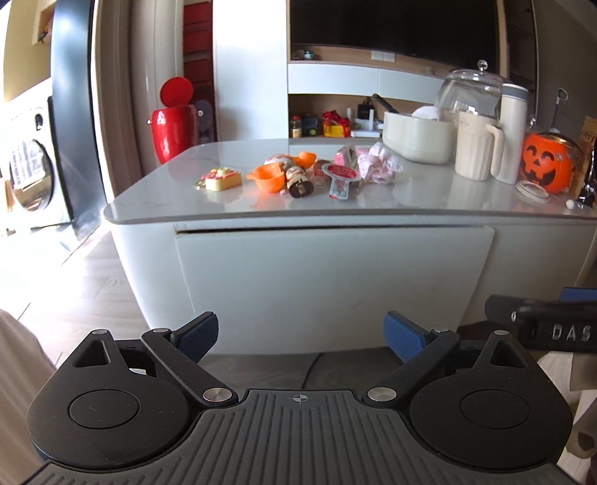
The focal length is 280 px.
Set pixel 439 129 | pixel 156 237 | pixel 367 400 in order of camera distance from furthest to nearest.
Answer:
1. pixel 439 129
2. pixel 156 237
3. pixel 367 400

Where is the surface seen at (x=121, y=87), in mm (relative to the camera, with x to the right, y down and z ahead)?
(-931, -850, 1045)

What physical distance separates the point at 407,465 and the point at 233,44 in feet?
5.91

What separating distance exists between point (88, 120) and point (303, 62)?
1263 mm

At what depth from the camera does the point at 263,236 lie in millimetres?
323

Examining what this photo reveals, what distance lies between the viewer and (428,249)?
13.74 inches

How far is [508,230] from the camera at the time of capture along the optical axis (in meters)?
0.35

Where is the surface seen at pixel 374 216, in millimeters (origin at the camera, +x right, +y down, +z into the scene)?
(90, -41, 331)

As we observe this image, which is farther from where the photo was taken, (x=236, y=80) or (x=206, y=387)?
(x=236, y=80)

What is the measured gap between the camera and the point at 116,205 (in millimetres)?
356

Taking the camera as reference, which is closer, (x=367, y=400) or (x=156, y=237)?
(x=367, y=400)

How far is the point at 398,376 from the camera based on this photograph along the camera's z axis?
6.8 centimetres

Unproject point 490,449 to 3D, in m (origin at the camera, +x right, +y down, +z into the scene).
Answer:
(0.039, 0.040, 0.036)

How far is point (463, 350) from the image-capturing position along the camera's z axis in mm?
85

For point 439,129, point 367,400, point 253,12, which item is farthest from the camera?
point 253,12

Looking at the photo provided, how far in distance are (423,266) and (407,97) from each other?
1696 mm

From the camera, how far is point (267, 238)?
1.064 ft

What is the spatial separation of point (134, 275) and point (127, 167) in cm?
120.7

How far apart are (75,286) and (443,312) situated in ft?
3.65

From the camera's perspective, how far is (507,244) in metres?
0.36

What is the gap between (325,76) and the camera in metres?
1.49

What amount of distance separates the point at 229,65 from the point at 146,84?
489 mm

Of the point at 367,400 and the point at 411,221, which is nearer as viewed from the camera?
the point at 367,400
